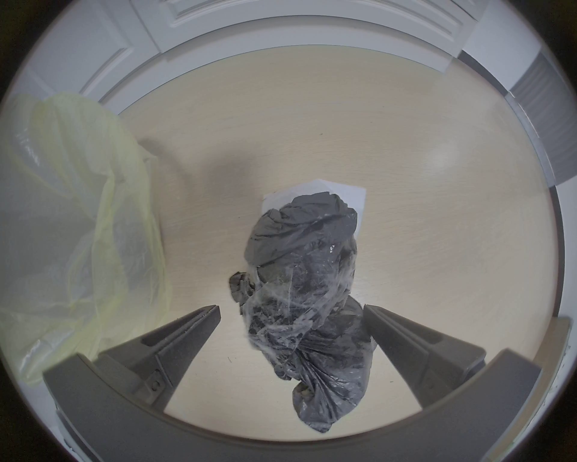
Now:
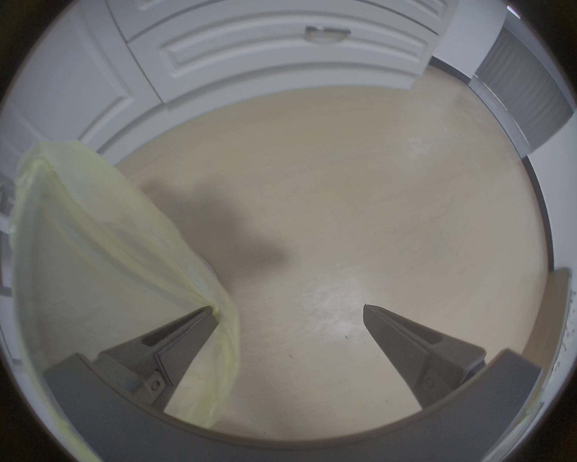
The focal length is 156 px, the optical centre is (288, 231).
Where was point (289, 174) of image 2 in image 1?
[273, 118]
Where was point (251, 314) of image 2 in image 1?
[185, 289]
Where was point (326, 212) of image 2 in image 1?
[313, 166]
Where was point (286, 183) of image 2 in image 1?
[266, 127]
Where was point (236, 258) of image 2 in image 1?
[184, 213]
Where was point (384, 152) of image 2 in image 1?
[407, 116]
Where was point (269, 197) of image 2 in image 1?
[241, 141]
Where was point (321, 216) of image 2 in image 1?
[304, 170]
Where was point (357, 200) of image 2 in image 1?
[363, 159]
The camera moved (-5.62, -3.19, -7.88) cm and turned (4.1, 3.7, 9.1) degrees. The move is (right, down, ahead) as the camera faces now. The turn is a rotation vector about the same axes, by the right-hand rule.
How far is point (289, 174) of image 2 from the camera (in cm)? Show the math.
Same point in image 1: (273, 118)
Lens distortion: too large to triangulate
Depth by eye ≈ 26.8 cm
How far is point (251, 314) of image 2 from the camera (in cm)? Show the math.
Same point in image 1: (185, 289)
Lens distortion: too large to triangulate
Depth by eye ≈ 21.6 cm
